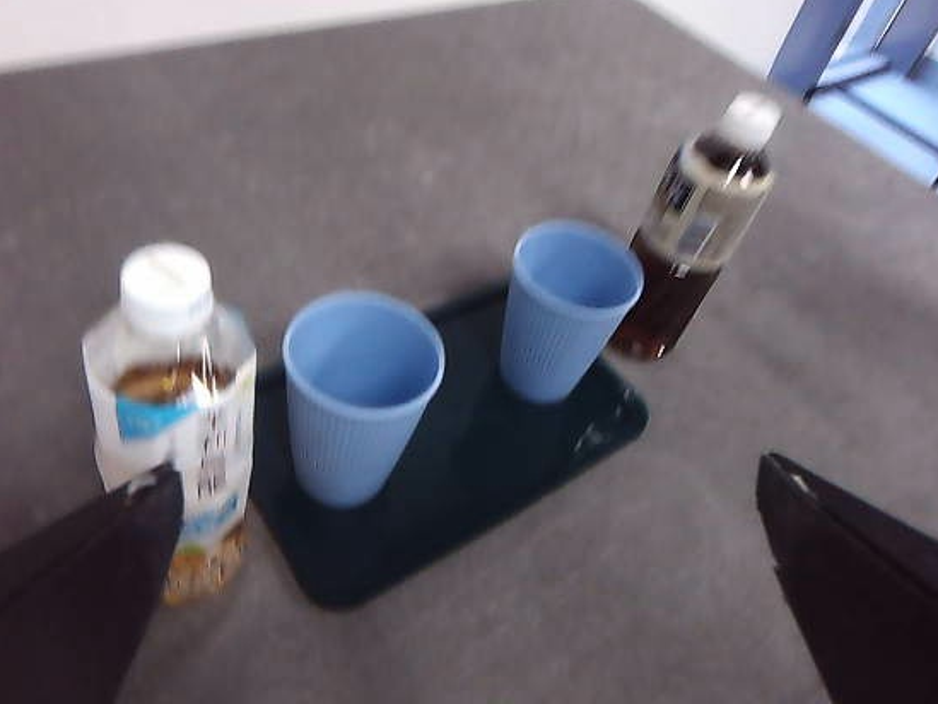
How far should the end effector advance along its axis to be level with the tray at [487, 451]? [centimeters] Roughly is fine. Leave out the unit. 34
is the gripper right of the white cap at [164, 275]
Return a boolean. True
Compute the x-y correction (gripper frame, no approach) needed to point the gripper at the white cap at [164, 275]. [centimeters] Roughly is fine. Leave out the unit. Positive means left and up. [11, -2]
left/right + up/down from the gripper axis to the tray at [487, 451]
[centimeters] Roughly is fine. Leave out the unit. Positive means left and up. [-1, -20]
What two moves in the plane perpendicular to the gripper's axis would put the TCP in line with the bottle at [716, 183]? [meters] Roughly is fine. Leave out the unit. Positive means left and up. [-0.16, -0.04]
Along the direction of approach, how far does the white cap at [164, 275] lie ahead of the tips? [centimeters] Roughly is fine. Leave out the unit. 16
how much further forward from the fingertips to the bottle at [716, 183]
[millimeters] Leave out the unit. 390
